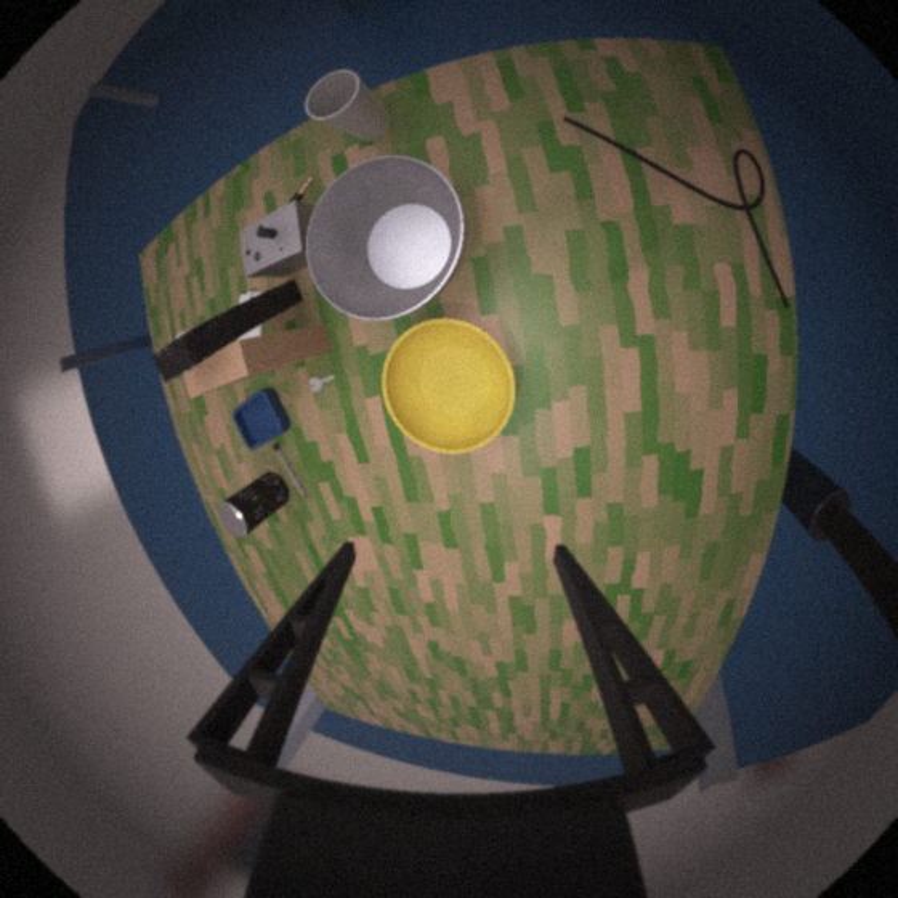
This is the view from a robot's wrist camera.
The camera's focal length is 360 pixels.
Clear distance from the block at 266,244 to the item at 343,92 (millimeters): 100
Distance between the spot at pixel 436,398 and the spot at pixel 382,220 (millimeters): 236
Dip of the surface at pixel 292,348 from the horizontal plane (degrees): 90
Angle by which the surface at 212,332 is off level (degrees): 90
